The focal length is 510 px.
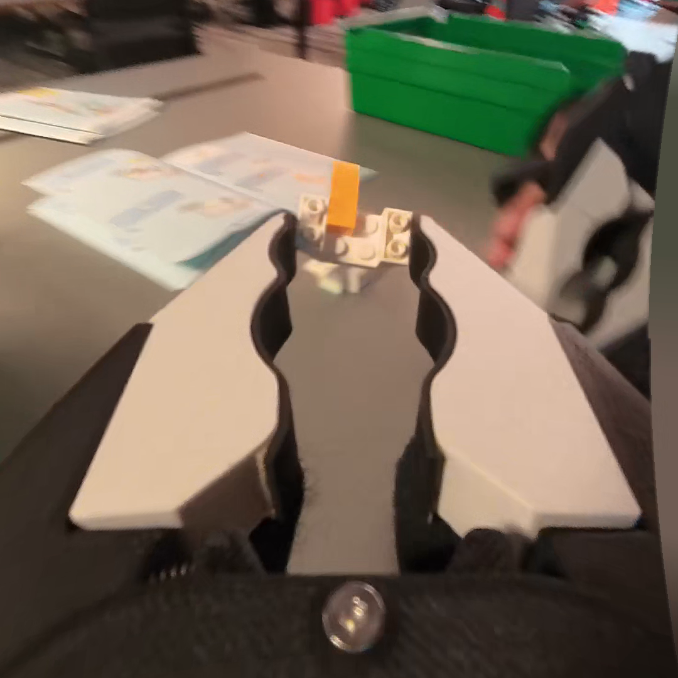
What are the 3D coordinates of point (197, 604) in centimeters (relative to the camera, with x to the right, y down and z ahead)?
(-1.4, 2.6, 5.6)

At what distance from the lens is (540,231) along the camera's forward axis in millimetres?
210

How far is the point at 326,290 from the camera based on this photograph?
34.1 centimetres

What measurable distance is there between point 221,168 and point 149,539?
45.6 centimetres

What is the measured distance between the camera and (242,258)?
112 mm

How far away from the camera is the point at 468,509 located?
0.074 meters

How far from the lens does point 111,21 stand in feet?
6.206

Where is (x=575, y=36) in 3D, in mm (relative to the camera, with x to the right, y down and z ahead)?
(303, -390, 583)

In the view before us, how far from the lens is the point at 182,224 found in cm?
36.3

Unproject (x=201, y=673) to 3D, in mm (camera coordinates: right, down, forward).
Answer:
(-12, 30, 52)

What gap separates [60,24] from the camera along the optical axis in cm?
193.3

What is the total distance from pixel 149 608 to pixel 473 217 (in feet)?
1.363

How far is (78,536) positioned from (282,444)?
0.088 ft

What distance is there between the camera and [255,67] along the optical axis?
78.8 centimetres

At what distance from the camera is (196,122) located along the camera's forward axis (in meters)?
0.579
